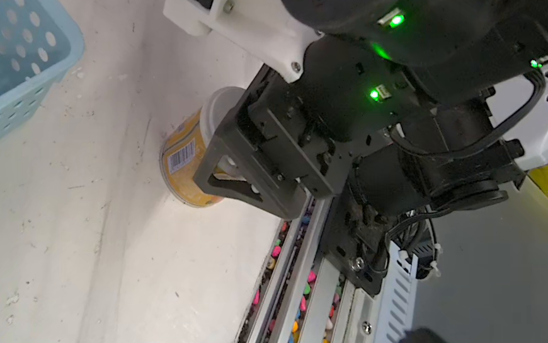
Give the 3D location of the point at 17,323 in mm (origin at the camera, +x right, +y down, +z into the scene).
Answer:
(-148, 82, 235)

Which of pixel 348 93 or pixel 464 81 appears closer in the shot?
pixel 464 81

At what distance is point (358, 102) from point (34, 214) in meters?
0.21

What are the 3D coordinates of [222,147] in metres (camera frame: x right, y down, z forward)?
(-0.030, -0.013, 0.233)

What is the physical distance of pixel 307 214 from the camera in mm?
428

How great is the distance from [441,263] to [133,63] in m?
0.40

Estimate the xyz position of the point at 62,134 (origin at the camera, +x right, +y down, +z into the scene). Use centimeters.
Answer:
(-15.3, -2.4, 28.5)

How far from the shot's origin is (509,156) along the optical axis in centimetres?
35.2

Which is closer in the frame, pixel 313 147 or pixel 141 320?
pixel 313 147

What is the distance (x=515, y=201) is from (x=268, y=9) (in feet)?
2.01

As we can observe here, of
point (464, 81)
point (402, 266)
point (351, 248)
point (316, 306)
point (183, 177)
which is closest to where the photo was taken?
point (464, 81)

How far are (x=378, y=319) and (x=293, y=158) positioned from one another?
25.2cm

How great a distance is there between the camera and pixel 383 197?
0.44m

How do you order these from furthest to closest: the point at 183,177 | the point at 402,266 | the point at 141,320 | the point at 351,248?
the point at 402,266 → the point at 351,248 → the point at 183,177 → the point at 141,320

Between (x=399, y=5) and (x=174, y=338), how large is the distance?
0.25 metres

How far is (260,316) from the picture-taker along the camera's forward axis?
354 mm

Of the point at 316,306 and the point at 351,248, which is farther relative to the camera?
the point at 351,248

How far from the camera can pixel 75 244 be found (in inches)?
10.60

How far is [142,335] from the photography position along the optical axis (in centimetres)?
28.2

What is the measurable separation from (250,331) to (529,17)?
0.875 feet

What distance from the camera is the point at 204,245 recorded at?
1.099 ft

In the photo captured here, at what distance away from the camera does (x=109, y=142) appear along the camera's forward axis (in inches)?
12.13

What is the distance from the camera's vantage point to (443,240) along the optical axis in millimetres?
553
